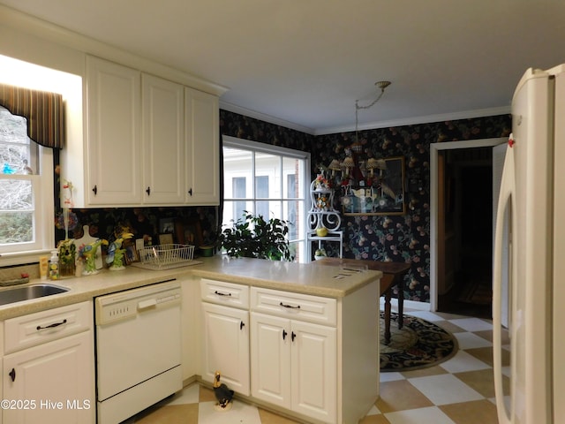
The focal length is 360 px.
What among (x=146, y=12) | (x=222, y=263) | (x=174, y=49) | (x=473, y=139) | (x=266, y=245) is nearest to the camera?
(x=146, y=12)

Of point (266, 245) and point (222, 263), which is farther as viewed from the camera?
point (266, 245)

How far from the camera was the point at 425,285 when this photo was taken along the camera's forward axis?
184 inches

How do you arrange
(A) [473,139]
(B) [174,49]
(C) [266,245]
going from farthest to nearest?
(A) [473,139] > (C) [266,245] > (B) [174,49]

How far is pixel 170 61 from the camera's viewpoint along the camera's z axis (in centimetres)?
268

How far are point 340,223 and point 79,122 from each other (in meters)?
3.66

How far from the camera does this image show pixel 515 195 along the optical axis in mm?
1103

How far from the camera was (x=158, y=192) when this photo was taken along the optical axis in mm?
2826

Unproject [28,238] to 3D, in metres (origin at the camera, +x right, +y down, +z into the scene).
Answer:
(-1.74, 0.18, 2.50)

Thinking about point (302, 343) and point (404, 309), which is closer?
point (302, 343)

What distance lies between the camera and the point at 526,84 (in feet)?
3.27

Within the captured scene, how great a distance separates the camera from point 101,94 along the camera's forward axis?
8.04 ft

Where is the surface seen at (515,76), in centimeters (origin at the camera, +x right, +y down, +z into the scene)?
(196, -114, 305)

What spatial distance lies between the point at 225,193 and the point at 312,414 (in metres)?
2.40

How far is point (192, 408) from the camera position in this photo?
248 cm

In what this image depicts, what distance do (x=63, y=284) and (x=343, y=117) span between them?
3.56m

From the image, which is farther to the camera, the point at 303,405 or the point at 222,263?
the point at 222,263

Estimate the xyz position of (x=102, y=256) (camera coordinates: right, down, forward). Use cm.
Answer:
(-137, 34, 276)

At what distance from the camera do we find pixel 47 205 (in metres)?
2.55

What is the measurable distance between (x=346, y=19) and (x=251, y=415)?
253 cm

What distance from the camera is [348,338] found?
7.03ft

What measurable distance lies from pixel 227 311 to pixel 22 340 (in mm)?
1176

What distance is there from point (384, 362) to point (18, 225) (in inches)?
119
